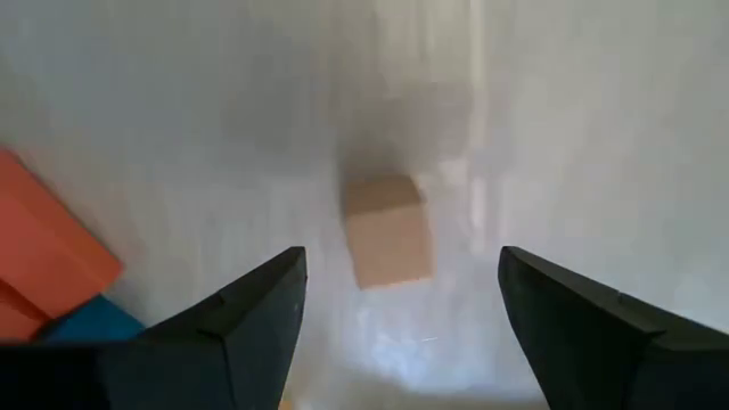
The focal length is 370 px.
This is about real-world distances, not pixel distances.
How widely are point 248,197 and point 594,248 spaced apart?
0.156m

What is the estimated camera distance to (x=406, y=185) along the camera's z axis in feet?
0.468

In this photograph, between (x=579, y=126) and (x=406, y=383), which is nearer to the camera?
(x=579, y=126)

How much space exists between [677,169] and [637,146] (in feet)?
0.077

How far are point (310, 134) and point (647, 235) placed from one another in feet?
0.524

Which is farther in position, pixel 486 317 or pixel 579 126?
pixel 486 317

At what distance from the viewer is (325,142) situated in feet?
0.472

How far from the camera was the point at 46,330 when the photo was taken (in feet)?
0.471

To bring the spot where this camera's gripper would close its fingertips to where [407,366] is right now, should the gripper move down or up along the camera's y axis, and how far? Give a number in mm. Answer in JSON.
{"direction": "down", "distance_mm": 64}

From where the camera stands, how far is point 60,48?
4.93 inches

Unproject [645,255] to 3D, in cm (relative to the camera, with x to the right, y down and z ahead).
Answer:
(13.5, 2.4, 17.4)

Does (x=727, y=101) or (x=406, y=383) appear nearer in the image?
(x=727, y=101)

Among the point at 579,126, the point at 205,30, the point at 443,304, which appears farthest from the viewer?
the point at 443,304

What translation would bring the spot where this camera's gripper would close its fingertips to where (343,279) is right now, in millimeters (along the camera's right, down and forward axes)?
(-19, 15, 58)

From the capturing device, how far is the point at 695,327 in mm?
60

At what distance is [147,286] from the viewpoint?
0.532 ft

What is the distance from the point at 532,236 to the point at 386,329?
0.081 meters

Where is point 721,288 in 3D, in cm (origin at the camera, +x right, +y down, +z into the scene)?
(18.1, 4.2, 18.5)

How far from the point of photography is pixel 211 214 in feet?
0.498

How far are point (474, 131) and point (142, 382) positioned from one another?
0.134 metres

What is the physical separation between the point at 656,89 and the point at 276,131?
0.150m

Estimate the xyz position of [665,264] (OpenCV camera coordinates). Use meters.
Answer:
(0.147, 0.029, 0.177)

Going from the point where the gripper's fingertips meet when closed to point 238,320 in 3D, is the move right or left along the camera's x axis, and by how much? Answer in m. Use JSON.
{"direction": "left", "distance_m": 0.032}

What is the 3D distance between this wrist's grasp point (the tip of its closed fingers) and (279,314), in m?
0.040

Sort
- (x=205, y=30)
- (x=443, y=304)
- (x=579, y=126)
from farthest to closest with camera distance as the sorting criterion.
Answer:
1. (x=443, y=304)
2. (x=579, y=126)
3. (x=205, y=30)

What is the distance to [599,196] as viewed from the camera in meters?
0.160

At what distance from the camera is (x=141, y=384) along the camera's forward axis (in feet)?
0.136
